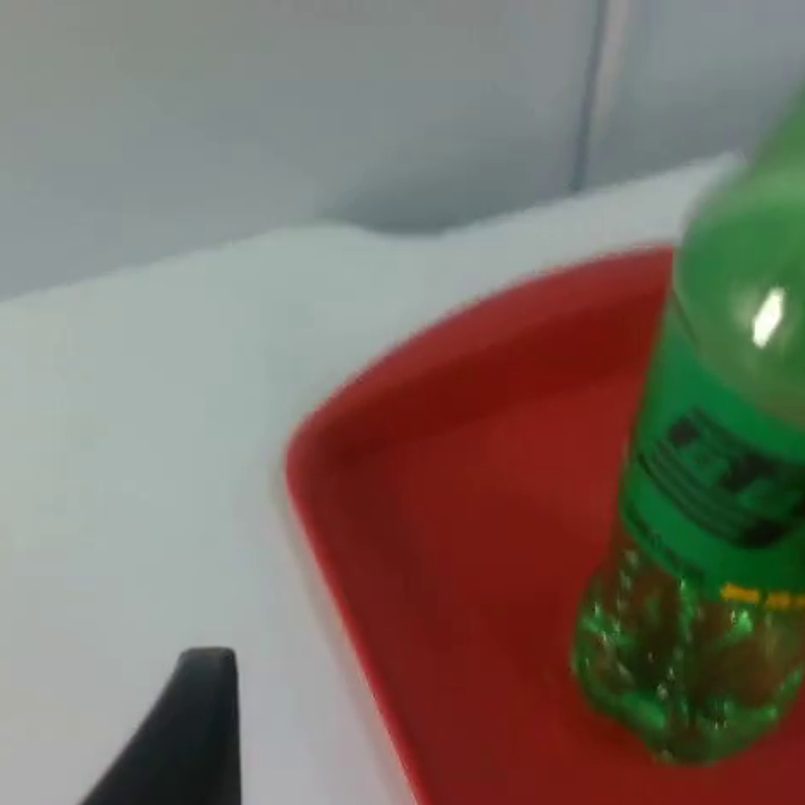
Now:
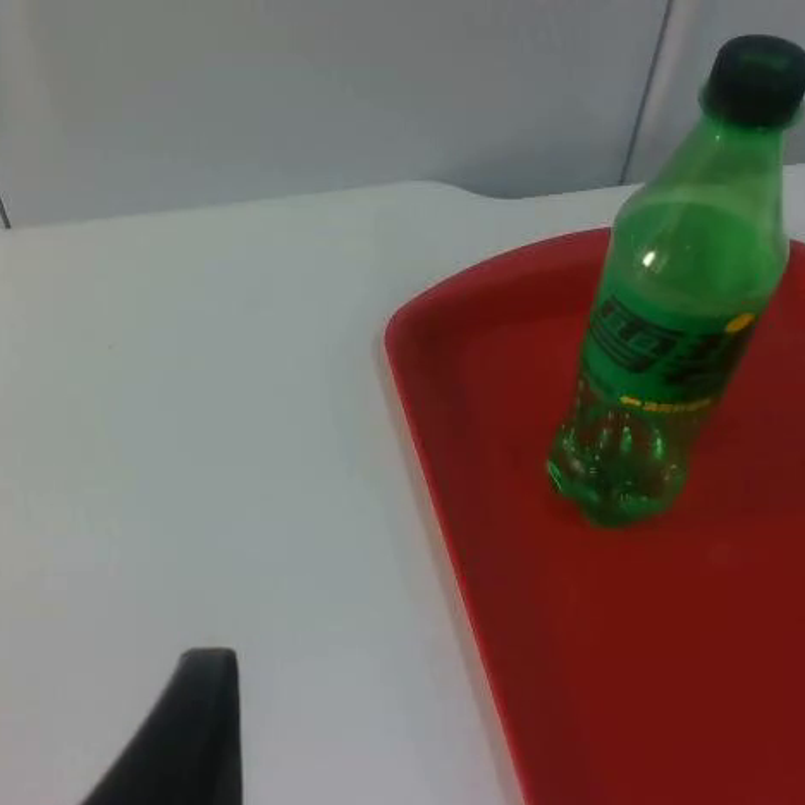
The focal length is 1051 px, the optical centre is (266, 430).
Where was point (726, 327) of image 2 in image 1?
out of view
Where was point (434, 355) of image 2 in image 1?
[363, 484]
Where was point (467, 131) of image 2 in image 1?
[366, 144]
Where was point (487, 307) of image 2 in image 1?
[433, 399]
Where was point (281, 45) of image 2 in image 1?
[65, 42]
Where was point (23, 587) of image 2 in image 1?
out of view
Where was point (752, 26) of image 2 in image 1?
out of view
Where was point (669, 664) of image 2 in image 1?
out of view
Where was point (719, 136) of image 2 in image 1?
out of view
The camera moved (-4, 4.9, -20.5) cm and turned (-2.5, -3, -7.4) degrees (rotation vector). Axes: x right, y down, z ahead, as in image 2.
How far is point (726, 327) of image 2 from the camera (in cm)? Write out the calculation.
In image 1: out of view, so can't triangulate
Depth by eye: about 38.5 cm
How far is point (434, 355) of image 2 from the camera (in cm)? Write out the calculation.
In image 1: (363, 484)
Lens distortion: small
Without the rotation = (363, 484) rotated by (2.5, 3, 7.4) degrees = (414, 454)
Parallax in y = 454 - 355 = 99 px
Pixels from centre = 454 - 430 = 24 px
Depth = (focal length * move down - pixels from centre * move ahead) / parallax = (1051 * 4.9 - 24 * (-20.5)) / 99 = (5149.9 - (-492)) / 99 = 5641.9 / 99 = 57.0 cm
